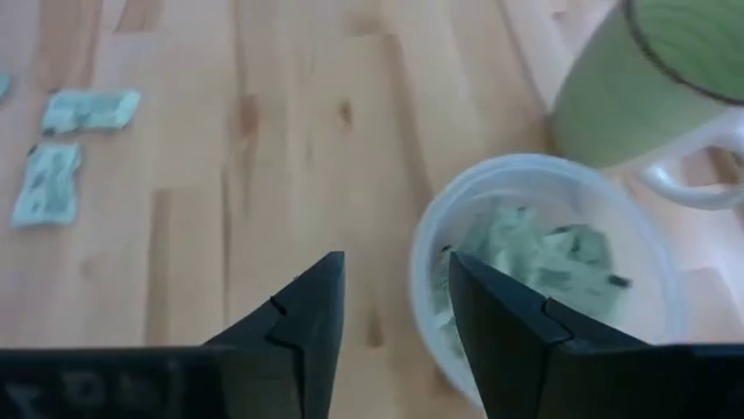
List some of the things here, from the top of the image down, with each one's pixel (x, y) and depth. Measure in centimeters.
1. green mug: [656, 82], 16.6 cm
2. green wrapped candy: [68, 111], 24.6 cm
3. clear plastic bowl: [562, 192], 16.3 cm
4. green wrapped candy: [48, 194], 22.7 cm
5. green wrapped candy: [515, 236], 15.6 cm
6. green wrapped candy: [476, 241], 15.9 cm
7. green wrapped candy: [589, 246], 15.8 cm
8. green wrapped candy: [440, 277], 15.0 cm
9. green wrapped candy: [586, 289], 14.8 cm

